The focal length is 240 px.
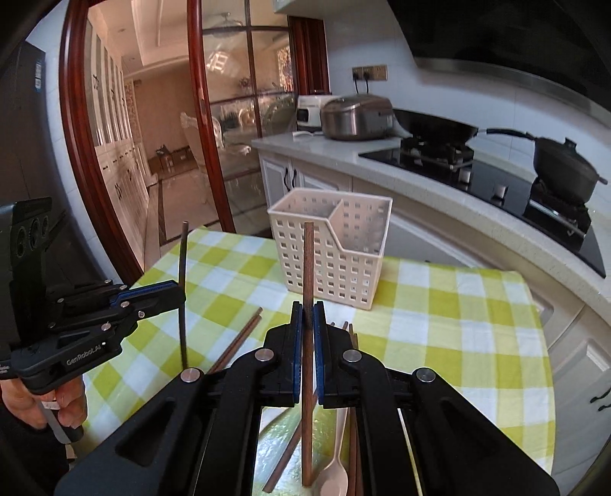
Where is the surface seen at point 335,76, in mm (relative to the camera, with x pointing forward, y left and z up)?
(1206, -186, 1144)

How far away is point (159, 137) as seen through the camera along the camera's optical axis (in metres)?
4.290

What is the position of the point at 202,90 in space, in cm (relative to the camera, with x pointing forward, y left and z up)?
(98.6, 58.2, 90.4)

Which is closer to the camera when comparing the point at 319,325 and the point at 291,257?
the point at 319,325

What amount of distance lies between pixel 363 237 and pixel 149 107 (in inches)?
235.21

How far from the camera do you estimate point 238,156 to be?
137.5cm

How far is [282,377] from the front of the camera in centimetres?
7.1

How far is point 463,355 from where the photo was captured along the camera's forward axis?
249 mm

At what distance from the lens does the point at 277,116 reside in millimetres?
1395

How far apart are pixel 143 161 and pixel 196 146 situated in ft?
9.702

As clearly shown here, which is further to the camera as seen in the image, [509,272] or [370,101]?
[370,101]

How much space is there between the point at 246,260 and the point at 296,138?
2.864 feet

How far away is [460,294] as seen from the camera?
335mm

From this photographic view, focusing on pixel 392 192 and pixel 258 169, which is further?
pixel 258 169

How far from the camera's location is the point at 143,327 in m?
0.328

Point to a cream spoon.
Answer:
(336,469)

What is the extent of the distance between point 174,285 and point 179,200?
332.5 cm

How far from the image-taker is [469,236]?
43.3 centimetres
